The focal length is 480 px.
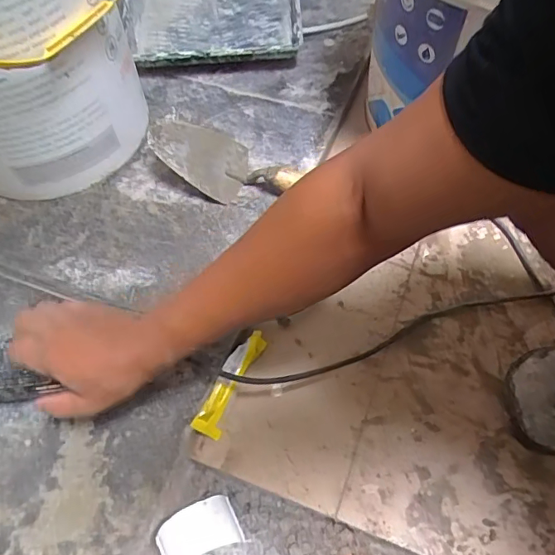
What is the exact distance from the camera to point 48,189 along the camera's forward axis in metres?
0.624

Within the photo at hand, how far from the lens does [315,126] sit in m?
0.680

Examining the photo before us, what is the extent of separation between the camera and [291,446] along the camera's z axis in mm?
507

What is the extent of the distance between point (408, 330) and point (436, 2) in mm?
347

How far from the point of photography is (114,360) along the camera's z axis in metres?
0.409

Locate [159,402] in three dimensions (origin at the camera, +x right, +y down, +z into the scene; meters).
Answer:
(-0.123, 0.130, 0.511)

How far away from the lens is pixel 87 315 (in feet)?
1.441

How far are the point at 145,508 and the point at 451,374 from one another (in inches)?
13.58

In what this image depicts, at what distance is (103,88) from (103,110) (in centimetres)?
2.7

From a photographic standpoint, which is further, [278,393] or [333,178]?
[278,393]

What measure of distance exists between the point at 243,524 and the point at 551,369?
36.0cm

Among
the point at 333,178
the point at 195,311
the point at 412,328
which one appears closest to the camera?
the point at 333,178

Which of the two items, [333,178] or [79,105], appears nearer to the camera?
[333,178]

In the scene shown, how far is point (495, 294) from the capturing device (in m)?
0.575

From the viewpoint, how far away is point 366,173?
316 millimetres

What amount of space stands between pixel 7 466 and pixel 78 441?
0.069 meters

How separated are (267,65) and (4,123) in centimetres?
38.2

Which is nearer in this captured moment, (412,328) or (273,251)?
(273,251)

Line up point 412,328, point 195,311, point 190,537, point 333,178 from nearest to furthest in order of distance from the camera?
point 333,178 → point 195,311 → point 190,537 → point 412,328

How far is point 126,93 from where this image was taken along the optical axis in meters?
0.616

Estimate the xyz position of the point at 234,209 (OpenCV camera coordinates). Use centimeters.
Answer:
(-5.4, -8.8, 61.5)

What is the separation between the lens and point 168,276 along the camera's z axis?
0.576m

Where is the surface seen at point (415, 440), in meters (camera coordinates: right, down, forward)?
(0.145, 0.170, 0.501)
